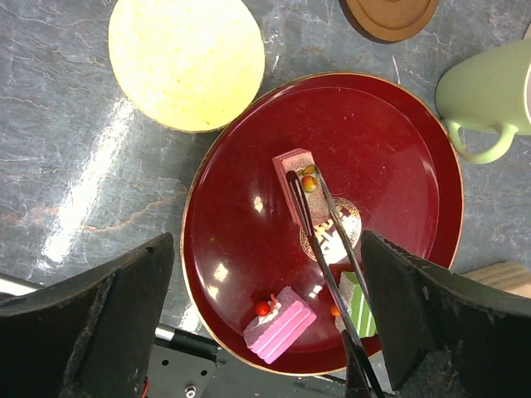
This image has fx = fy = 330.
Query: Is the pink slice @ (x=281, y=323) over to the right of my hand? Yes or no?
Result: Yes.
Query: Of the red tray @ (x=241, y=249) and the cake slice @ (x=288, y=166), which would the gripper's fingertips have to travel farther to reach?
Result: red tray
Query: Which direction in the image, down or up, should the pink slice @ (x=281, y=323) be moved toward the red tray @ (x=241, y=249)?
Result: up
